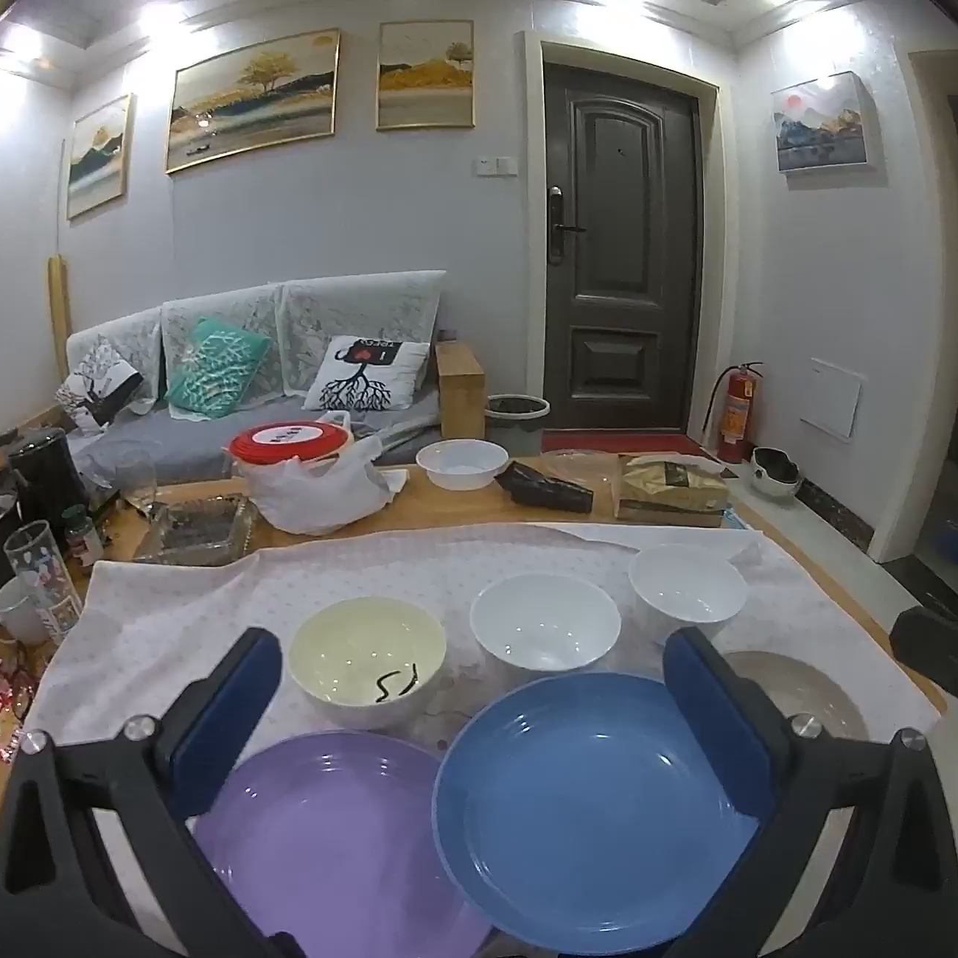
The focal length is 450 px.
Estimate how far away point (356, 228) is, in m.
1.538
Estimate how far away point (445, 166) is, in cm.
146.6
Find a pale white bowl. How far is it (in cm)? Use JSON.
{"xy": [547, 623], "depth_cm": 39.6}
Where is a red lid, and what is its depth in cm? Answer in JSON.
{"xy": [273, 443], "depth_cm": 54.3}
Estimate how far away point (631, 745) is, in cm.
26.0
